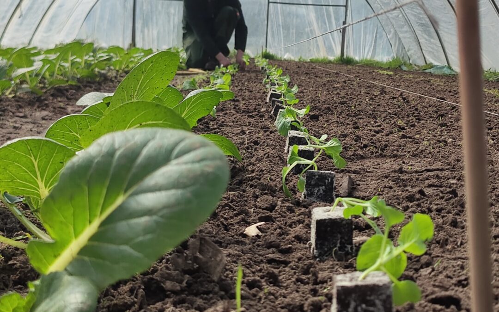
(1) Less than 840 mm from the camera: is that where the large green leaf at (129, 203) is?
Solution: Yes.
(2) How far away from the viewer does the dark soil block at (362, 293) sit, in mm?
Solution: About 476 mm.
(3) Is point (89, 157) or is point (426, 265) the farther one from the camera?
Solution: Point (426, 265).
(4) What distance is point (155, 164) from the camera at, in mm?
Solution: About 489 mm.
(5) What's the distance from my viewpoint to point (59, 249), in mm?
Solution: About 529 mm.
(6) Q: distance between the dark soil block at (362, 293) and the large green leaf at (129, 203), in mm?
Solution: About 175 mm.
